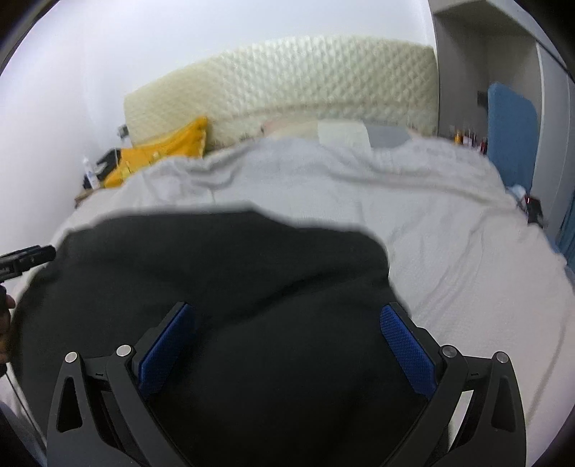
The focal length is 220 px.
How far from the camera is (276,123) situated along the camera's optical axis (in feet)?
2.739

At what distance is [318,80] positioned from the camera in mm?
768

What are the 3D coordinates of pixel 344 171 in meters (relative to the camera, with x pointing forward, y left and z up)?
(0.482, -0.136, 0.157)

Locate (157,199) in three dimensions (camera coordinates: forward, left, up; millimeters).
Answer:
(519, 345, 109)

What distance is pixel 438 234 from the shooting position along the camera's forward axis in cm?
31.4

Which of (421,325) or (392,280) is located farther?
(392,280)

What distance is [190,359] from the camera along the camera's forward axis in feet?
0.306

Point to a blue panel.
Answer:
(510, 136)

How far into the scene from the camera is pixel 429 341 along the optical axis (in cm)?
7.0

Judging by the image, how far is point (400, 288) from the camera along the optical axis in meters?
0.256

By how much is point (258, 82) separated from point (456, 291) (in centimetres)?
103.7

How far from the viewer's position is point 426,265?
27.5cm

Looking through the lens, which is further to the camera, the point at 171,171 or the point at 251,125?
the point at 251,125

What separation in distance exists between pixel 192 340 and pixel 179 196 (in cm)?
50.7

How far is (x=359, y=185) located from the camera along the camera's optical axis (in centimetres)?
45.3

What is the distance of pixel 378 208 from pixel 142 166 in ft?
3.232

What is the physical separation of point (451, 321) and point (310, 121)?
753 mm

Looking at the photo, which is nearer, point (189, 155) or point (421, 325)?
point (421, 325)
